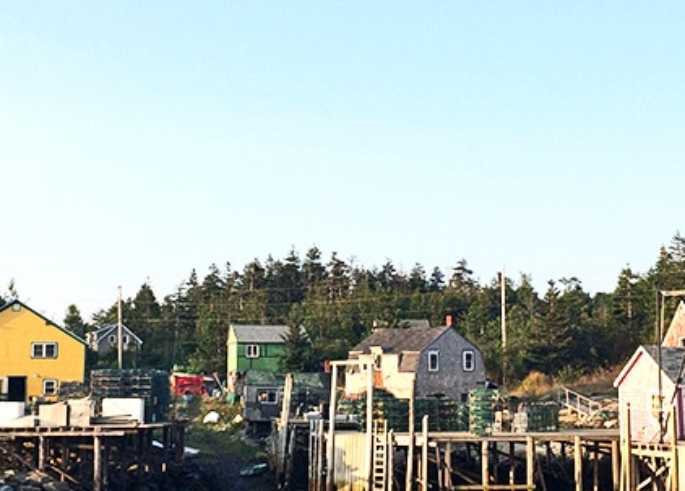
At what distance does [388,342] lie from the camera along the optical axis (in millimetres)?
66045

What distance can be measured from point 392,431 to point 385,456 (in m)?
0.99

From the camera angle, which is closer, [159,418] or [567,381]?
[159,418]

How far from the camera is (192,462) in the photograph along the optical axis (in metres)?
50.8

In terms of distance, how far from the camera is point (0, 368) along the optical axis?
51.8 metres

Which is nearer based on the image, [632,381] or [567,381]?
[632,381]

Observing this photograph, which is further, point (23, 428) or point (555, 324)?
point (555, 324)

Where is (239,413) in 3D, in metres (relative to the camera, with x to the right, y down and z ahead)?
(-6.81, 11.14, 65.63)

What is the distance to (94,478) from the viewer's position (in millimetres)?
35981

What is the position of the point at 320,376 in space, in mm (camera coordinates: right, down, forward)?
(-1403, 8456, 63926)

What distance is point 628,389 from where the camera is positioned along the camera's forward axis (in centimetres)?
4130

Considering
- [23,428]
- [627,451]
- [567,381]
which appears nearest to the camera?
[627,451]

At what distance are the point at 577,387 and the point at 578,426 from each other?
24.7m

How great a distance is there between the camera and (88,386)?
1920 inches

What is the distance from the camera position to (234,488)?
4770 centimetres

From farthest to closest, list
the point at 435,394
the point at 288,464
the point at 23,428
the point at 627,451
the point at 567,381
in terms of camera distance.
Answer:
the point at 567,381, the point at 435,394, the point at 288,464, the point at 23,428, the point at 627,451

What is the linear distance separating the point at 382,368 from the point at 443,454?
2739 cm

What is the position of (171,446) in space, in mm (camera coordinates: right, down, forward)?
(-7875, 9252, 45728)

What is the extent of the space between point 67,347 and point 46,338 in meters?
1.15

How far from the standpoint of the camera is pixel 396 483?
37.3 m

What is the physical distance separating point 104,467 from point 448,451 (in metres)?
12.7

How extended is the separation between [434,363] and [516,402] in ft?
19.4

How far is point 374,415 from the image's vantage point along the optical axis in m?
37.5
